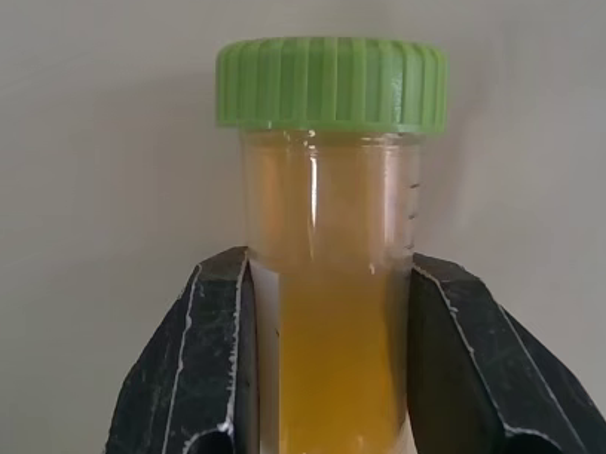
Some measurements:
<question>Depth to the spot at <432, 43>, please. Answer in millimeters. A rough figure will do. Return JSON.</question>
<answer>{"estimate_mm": 113}</answer>
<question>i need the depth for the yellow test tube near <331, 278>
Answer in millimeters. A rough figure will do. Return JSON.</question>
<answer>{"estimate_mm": 82}</answer>
